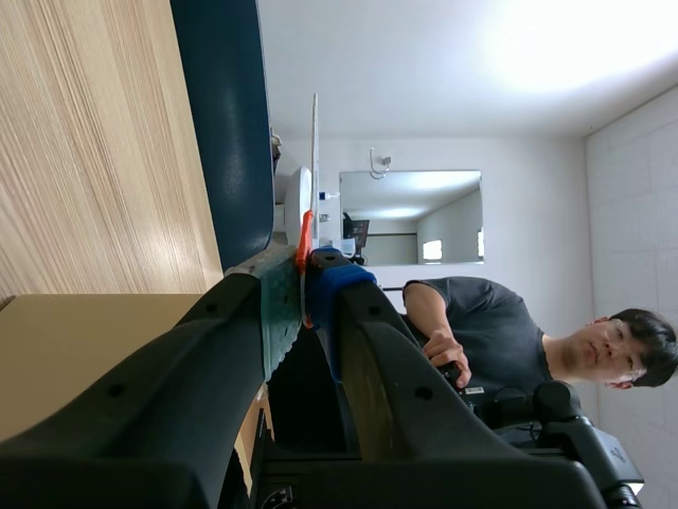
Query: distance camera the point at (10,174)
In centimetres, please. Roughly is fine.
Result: The estimated depth of the point at (10,174) from the camera is 22 centimetres.
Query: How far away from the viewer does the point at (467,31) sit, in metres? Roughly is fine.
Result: In this image, the depth of the point at (467,31) is roughly 1.60 metres.
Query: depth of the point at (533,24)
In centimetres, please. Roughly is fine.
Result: Relative to the camera, the point at (533,24) sits at a depth of 156 centimetres.
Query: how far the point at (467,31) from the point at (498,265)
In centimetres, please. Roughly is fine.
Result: As the crow flies, the point at (467,31) to the point at (498,265) is 153 centimetres.
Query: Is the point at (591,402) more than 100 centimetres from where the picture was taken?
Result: Yes.
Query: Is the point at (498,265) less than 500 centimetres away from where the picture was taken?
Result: Yes.
